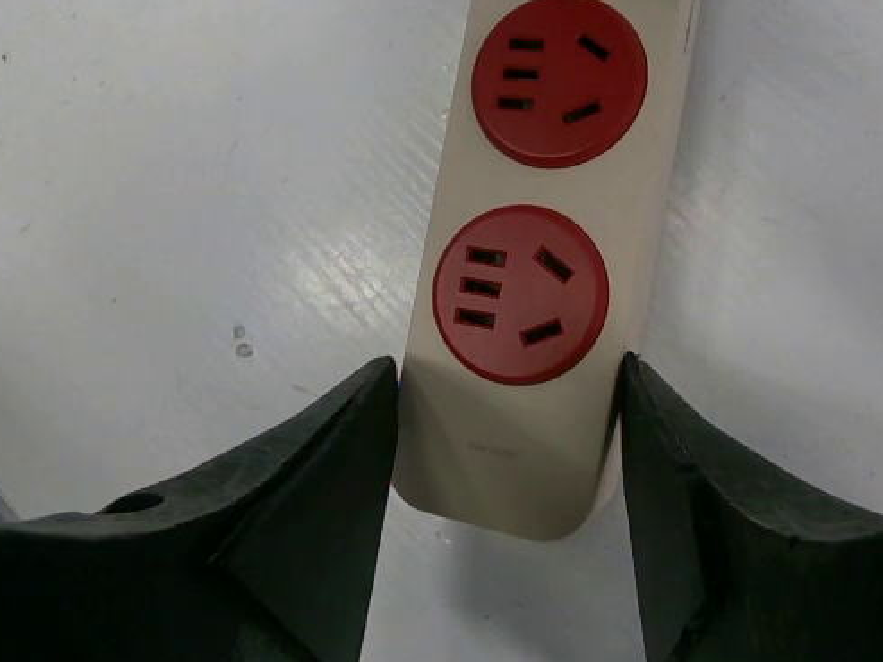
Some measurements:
Are the gripper fingertips closer than 5 centimeters to the power strip at pixel (547, 215)?
A: Yes
B: No

A: Yes

